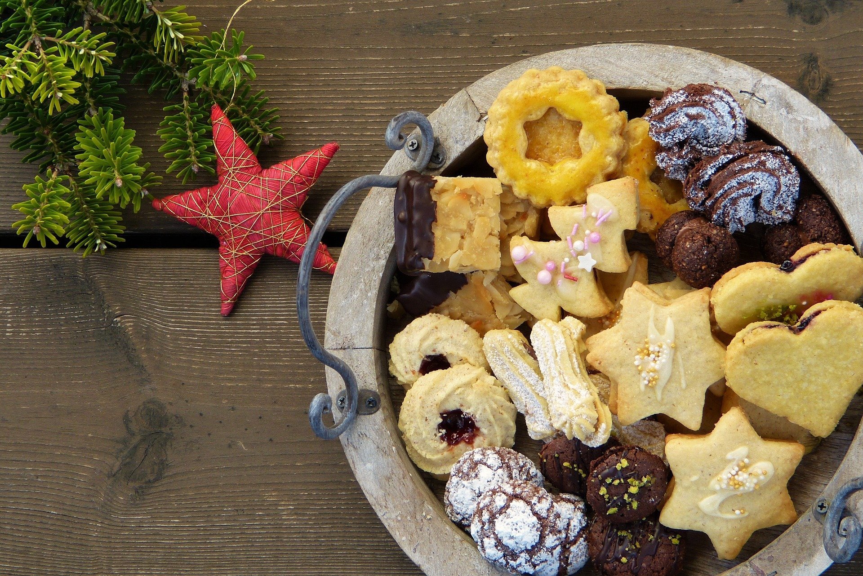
farther one between the swirl shaped cookie at x=745, y=186 and the red fabric star ornament: The red fabric star ornament.
d(the swirl shaped cookie at x=745, y=186, the tree-shaped cookie with sprinkles at x=576, y=254): 6.7 centimetres.
the tree-shaped cookie with sprinkles at x=576, y=254 distance from lens: 38.2 centimetres.
